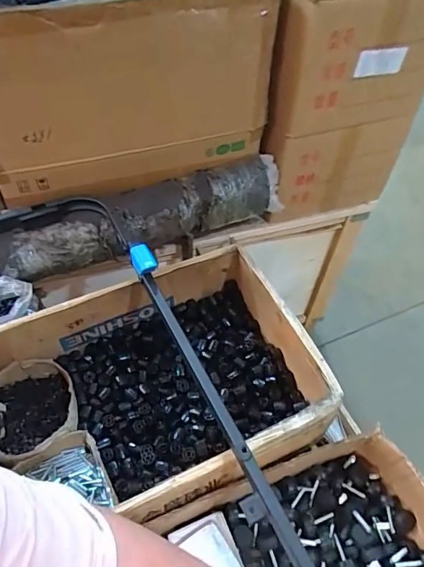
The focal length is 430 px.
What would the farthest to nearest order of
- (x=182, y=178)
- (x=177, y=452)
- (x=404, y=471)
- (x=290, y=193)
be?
(x=290, y=193) > (x=182, y=178) > (x=177, y=452) > (x=404, y=471)

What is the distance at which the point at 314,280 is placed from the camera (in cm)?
143.8

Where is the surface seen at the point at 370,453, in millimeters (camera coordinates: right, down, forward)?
(251, 269, 682)

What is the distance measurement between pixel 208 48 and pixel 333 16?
0.734 feet

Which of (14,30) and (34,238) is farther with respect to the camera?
(34,238)

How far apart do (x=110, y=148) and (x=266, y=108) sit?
1.099 ft

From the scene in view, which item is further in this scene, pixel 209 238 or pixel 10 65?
pixel 209 238

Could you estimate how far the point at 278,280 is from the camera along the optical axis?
1423 millimetres

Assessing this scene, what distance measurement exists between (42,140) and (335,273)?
0.98m

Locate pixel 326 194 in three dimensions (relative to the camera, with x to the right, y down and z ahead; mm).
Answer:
(289, -227, 1087)

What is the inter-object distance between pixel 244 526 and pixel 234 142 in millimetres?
716

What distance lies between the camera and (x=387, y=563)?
2.045 ft

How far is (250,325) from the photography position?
0.83 metres

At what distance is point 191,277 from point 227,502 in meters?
0.39

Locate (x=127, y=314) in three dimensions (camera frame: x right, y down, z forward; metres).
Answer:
(-0.162, 0.060, 0.812)

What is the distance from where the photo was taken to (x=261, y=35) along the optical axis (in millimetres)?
759

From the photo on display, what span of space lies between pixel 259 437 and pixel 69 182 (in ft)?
2.02

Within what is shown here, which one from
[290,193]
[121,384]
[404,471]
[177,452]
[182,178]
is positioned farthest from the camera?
[290,193]

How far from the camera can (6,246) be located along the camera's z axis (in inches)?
31.06

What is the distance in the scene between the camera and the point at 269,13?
2.400 feet

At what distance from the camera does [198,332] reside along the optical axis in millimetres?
813

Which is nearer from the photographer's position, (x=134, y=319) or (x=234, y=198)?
(x=134, y=319)

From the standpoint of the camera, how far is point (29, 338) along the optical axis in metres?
0.73
